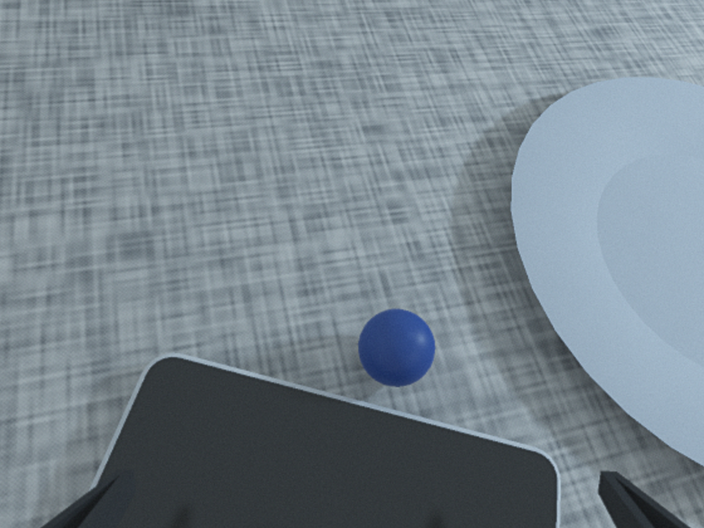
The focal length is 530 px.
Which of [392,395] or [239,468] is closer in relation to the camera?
[239,468]

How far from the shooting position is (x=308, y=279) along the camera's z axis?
0.220 m

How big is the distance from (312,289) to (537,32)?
22.7cm

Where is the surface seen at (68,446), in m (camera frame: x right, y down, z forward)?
(-0.094, 0.061, 0.179)

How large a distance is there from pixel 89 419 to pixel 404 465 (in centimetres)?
10.9

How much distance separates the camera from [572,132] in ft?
0.876

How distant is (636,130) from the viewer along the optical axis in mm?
279

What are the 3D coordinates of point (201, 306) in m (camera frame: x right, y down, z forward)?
(-0.058, 0.016, 0.208)

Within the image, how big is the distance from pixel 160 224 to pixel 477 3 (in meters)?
0.239

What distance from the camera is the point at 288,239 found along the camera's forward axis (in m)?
0.228

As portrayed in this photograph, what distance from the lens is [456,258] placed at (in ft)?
0.772

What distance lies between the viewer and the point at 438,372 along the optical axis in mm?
209

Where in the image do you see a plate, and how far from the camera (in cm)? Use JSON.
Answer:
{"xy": [659, 258], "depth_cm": 24.7}

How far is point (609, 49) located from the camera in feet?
1.064

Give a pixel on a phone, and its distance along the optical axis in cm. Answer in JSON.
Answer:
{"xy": [316, 478], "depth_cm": 17.7}

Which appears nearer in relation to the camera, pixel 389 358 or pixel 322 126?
pixel 389 358

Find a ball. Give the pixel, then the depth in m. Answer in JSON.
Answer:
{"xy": [396, 347], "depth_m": 0.182}

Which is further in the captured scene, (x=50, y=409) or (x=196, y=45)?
(x=196, y=45)

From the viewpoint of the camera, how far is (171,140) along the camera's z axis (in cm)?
24.4

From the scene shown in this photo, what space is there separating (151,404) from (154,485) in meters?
0.026
